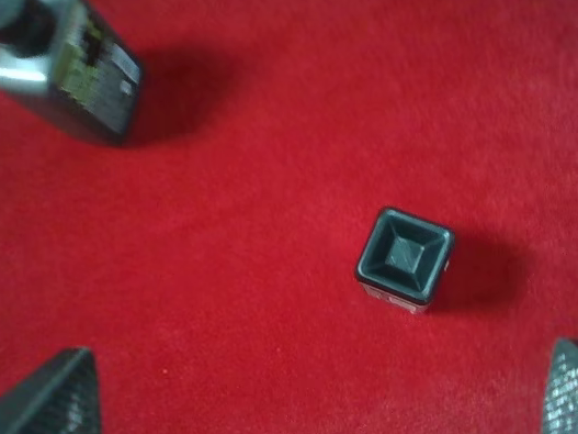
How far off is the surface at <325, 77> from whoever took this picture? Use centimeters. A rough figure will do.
44 cm or so.
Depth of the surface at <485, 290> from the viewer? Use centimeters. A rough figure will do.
It's 39 cm away.
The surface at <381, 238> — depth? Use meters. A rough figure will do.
The depth is 0.33 m.
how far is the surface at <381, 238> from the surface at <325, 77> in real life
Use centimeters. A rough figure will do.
It's about 15 cm.
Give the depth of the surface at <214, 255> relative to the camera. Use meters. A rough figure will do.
It's about 0.42 m away.
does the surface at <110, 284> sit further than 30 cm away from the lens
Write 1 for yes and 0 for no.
1
